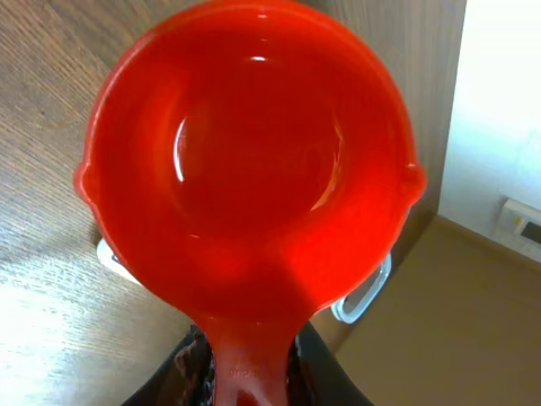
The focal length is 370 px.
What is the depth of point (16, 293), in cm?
22.1
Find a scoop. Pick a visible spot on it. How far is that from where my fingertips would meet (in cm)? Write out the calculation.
Where the fingertips would meet: pixel (256, 333), depth ≈ 9.5 cm
Scoop: pixel (250, 175), depth ≈ 9.4 cm
Ahead = object depth - fingertip depth = 9.4 - 9.5 = -0.1 cm
Right of the fingertips ≈ -0.1 cm
Down from the fingertips ≈ -4.1 cm
Straight-line distance = sqrt(ahead^2 + right^2 + down^2) = sqrt((-0.1)^2 + (-0.1)^2 + (-4.1)^2) = 4.1 cm
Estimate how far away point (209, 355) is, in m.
0.075
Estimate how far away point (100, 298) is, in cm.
27.3
